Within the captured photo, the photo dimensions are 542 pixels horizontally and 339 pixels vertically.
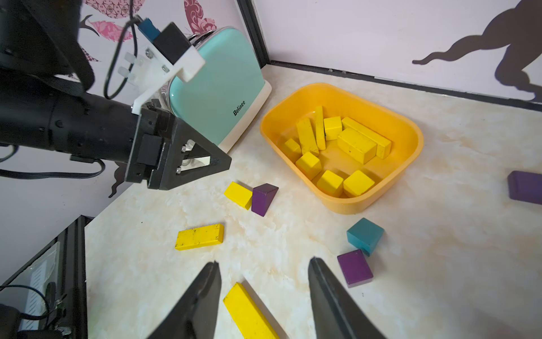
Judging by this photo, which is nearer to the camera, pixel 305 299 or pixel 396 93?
pixel 305 299

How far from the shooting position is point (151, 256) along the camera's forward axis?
0.368 metres

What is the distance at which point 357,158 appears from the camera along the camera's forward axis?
317 mm

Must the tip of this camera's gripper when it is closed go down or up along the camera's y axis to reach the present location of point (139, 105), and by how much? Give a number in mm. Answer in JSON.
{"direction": "up", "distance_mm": 102}

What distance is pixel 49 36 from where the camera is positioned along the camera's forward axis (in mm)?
137

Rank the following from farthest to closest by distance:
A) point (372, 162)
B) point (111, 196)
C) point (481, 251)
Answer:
point (111, 196), point (372, 162), point (481, 251)

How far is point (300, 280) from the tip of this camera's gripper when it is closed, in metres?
0.197

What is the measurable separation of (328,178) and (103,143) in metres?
0.278

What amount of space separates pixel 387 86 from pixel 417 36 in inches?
3.55

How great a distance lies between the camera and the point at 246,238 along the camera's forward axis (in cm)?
32.1

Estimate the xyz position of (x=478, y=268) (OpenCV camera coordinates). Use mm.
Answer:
(234, 108, 207)

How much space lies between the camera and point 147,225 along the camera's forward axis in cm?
42.0

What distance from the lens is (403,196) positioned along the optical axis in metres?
0.272

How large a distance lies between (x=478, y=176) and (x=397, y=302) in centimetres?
19.4

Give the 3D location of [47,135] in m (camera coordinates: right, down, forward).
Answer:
(-0.177, -0.021, 0.155)

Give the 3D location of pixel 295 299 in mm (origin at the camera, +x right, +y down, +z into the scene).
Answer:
(42, 166, 247)

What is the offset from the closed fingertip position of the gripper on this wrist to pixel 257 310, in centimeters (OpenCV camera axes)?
(-0.9, 12.7, 15.0)

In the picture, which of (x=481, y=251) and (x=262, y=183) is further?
(x=262, y=183)

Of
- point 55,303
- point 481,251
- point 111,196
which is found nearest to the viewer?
point 481,251

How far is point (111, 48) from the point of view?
441 millimetres

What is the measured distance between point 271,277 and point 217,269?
0.212 m

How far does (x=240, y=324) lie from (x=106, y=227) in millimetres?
425

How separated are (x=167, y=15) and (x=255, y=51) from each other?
0.924ft

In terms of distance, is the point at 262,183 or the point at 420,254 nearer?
the point at 420,254

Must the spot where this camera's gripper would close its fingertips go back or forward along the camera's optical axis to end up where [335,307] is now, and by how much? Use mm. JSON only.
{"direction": "back", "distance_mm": 31}

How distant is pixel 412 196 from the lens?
26.9cm

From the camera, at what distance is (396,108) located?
0.365 metres
